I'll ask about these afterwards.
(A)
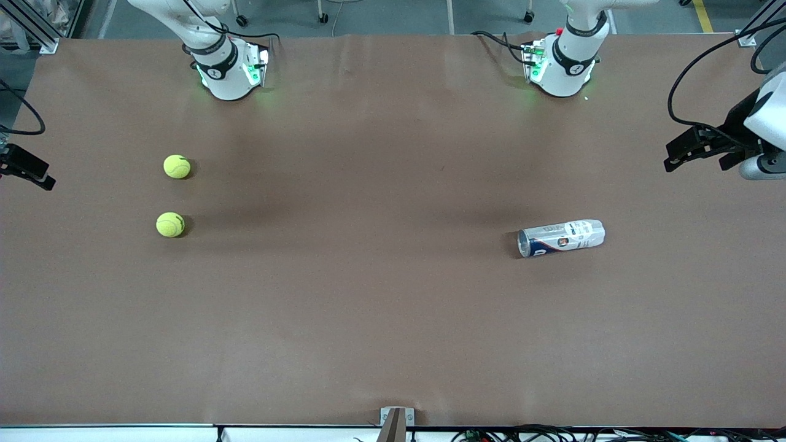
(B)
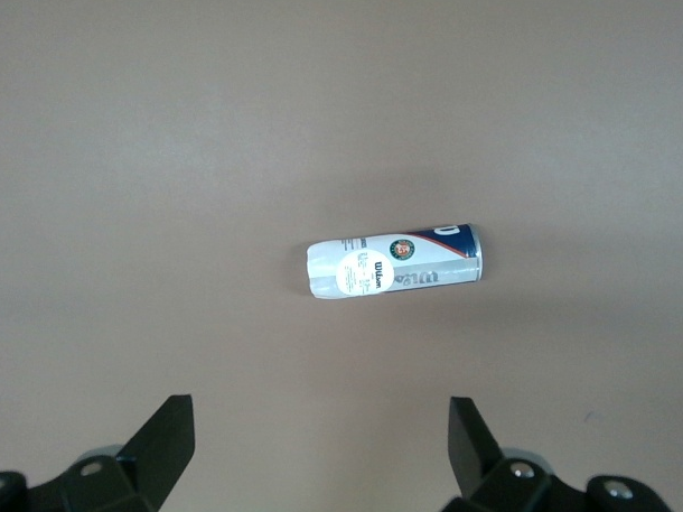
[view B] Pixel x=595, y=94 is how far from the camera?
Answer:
55.7 cm
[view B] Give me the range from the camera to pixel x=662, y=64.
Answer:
55.0 cm
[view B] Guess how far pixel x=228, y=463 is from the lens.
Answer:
64.2 cm
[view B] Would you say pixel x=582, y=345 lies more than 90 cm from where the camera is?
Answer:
no
